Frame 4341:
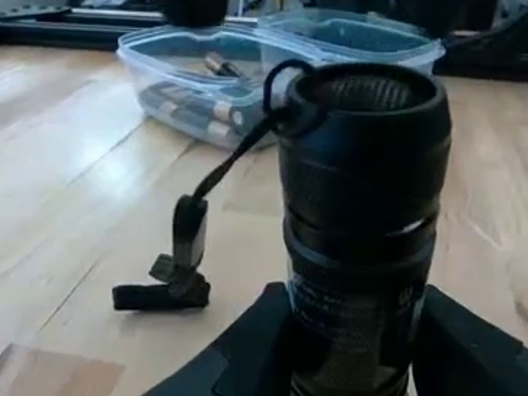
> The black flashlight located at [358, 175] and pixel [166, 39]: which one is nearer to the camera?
black flashlight located at [358, 175]
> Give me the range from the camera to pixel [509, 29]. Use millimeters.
399
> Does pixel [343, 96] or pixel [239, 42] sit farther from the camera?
pixel [239, 42]
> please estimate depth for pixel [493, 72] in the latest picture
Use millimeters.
408
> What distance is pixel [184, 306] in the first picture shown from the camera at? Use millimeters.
189
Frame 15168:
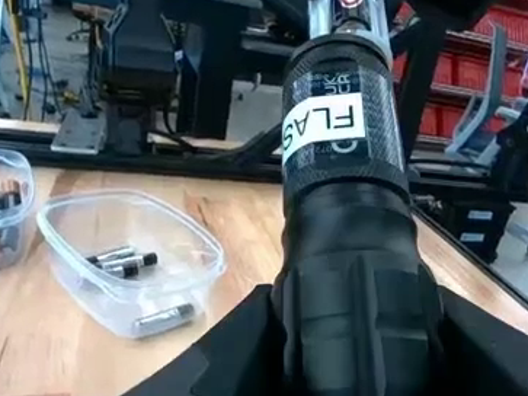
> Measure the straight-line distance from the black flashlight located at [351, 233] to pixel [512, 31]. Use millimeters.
3363
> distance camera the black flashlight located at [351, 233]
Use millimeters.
88
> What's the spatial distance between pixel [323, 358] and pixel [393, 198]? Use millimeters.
37
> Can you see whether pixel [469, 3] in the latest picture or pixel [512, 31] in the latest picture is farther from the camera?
pixel [512, 31] in the latest picture
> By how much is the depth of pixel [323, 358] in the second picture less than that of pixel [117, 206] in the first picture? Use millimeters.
180
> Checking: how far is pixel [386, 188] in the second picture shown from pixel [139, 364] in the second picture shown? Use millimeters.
242
